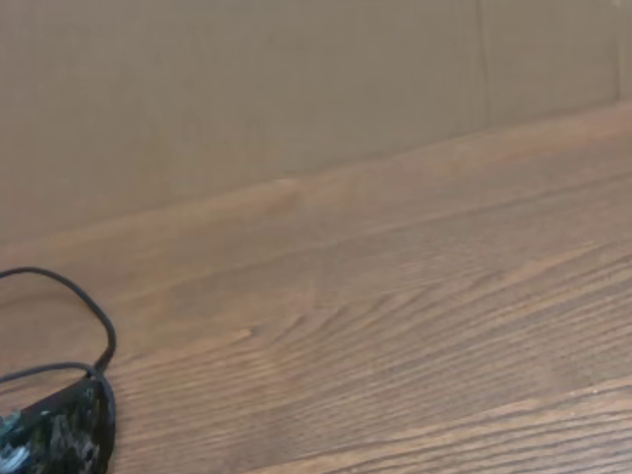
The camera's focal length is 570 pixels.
[request] Please tell me whether the brown cardboard wall at 272,21 or the point at 70,396 is farther from the camera.
[reply] the brown cardboard wall at 272,21
[request] Please report the distance between the lens and the point at 291,91. Answer in centimetres.
[reply] 59.1cm
[request] Which has more distance from the camera: the point at 218,457 or the point at 154,75?
[reply] the point at 154,75
[request] What's the camera's distance to the point at 498,159, in centimetres?
[reply] 53.6cm
[request] Guess how far the point at 148,281 is from the lens. Answer in centimetres.
[reply] 51.7cm
